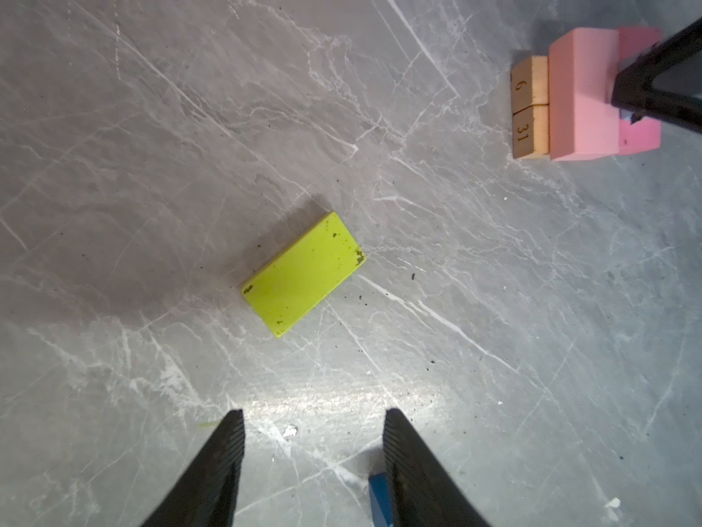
- is the spot at pixel <170, 256> further away than 6.1 centimeters from cam
- Yes.
- At what distance from the camera does the spot at pixel <485, 471> appear in cm?
- 20.8 centimeters.
- does the camera sit more than 50 centimeters from the spot at pixel <506, 355>
- No.
- does the camera sit more than 20 centimeters from the lime-green bar located at <305, 272>
- No.
